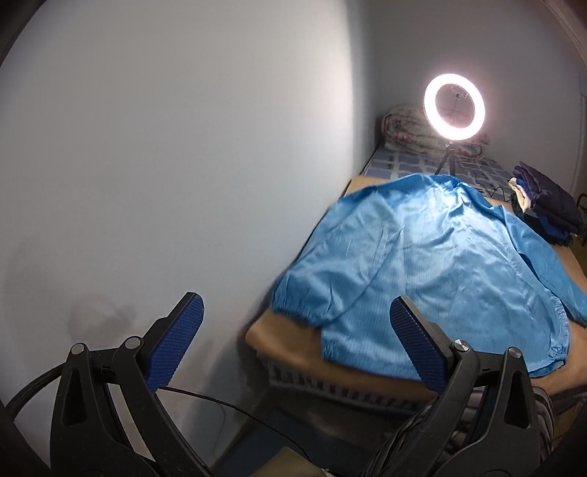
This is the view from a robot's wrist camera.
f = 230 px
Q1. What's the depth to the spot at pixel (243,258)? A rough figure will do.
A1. 33 centimeters

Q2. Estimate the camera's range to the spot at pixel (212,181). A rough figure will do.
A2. 24 centimeters

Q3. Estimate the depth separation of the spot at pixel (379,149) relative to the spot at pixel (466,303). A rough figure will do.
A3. 96 centimeters

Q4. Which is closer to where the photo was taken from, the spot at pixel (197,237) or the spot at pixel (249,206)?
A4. The spot at pixel (197,237)

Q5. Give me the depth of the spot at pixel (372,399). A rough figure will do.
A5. 28 centimeters

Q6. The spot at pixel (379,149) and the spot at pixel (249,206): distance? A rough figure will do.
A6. 123 centimeters

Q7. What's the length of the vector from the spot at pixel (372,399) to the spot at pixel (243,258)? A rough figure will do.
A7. 32 centimeters

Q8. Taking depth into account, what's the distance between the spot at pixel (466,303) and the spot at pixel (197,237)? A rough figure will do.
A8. 46 centimeters

